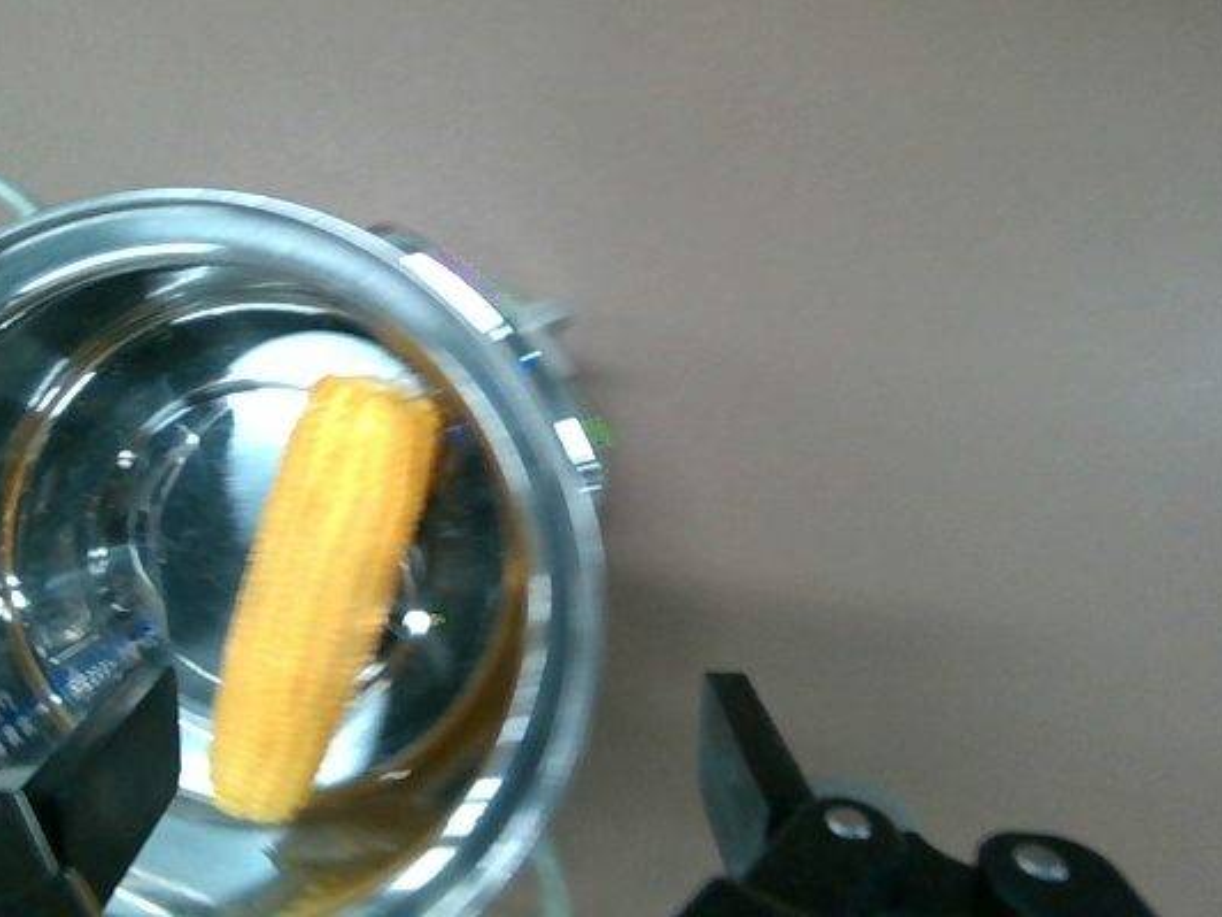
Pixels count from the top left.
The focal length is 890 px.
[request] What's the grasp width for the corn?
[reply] 1.8 inches
